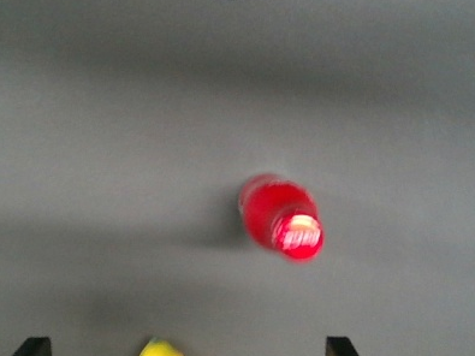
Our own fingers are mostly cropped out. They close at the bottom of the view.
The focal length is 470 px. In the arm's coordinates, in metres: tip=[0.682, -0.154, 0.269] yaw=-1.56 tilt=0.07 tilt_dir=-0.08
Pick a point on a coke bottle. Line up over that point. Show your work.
Coke bottle: pixel (281, 217)
Going straight down, the gripper lands at: (201, 228)
Error right in the image ≈ 0.049 m
Error up in the image ≈ 0.029 m
Image right, in the arm's axes = (cos(yaw), sin(yaw)) = (cos(-1.56), sin(-1.56)) = (0.011, -1.000)
Image up, in the arm's axes = (-sin(yaw), cos(yaw)) = (1.000, 0.011)
Move = error right * image right + error up * image up = 0.049 * (0.011, -1.000) + 0.029 * (1.000, 0.011) = (0.030, -0.049) m
New position = tip + move = (0.682, -0.154) + (0.030, -0.049) = (0.712, -0.203) m
Length of the move = sqrt(0.030^2 + (-0.049)^2) = 0.057 m
Lined up to begin with (within 0.02 m)? 0.057 >= 0.02, so no
